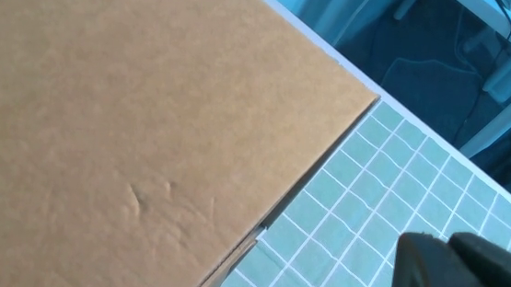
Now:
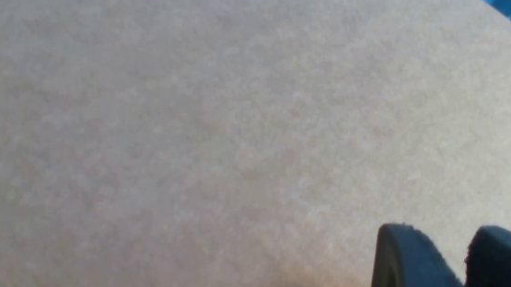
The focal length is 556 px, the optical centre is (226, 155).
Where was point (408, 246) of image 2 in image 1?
on the gripper
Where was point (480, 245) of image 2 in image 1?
on the gripper
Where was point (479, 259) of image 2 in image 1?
on the gripper
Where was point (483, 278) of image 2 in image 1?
on the gripper
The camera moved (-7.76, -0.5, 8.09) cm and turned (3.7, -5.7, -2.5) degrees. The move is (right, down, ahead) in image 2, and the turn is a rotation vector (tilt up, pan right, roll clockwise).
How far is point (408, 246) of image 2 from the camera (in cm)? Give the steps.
In image 1: it moves with the camera, so can't triangulate
Depth ~ 9.9 cm
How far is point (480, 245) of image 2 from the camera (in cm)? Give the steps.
In image 1: it moves with the camera, so can't triangulate
Depth ~ 11.1 cm
